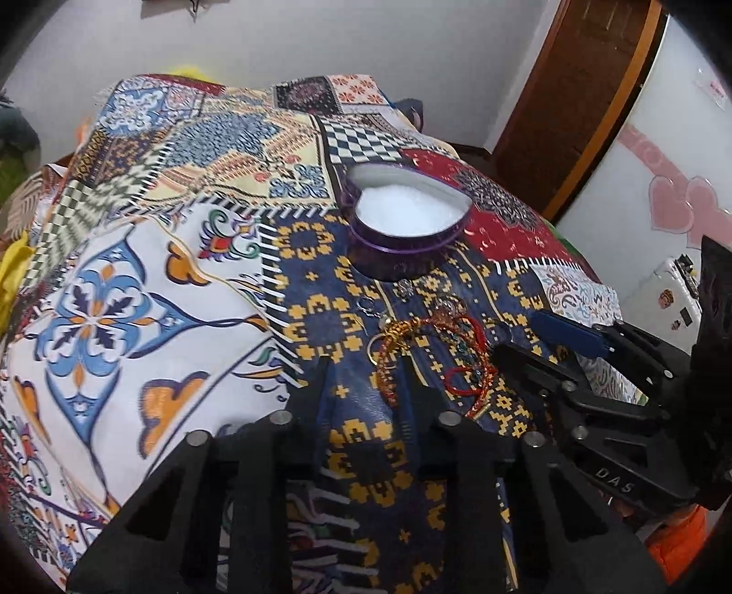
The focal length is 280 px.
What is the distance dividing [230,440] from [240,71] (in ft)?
4.72

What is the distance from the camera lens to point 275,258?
0.17m

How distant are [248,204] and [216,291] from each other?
3.62 inches

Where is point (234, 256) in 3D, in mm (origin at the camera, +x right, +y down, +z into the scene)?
(-83, -24, 163)

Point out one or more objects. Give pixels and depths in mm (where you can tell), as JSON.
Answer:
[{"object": "gold bangle", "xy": [389, 351]}, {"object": "purple heart tin", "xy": [402, 229]}, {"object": "patchwork cloth", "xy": [137, 274], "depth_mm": 113}]

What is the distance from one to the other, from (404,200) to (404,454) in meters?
0.17

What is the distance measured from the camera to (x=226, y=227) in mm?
174

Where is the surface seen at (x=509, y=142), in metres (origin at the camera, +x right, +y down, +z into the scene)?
(1.050, -1.122, 1.656)

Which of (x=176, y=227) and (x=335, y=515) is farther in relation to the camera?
(x=176, y=227)

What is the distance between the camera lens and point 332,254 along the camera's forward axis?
0.597 ft

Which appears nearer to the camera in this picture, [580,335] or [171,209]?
[580,335]

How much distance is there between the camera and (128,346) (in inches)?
3.35

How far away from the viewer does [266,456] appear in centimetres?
6.1

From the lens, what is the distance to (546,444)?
0.06 m

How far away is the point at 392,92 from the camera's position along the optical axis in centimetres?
127.8

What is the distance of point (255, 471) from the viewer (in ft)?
0.18

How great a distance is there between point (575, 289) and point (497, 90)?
2034mm

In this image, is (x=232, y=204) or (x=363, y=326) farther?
(x=232, y=204)
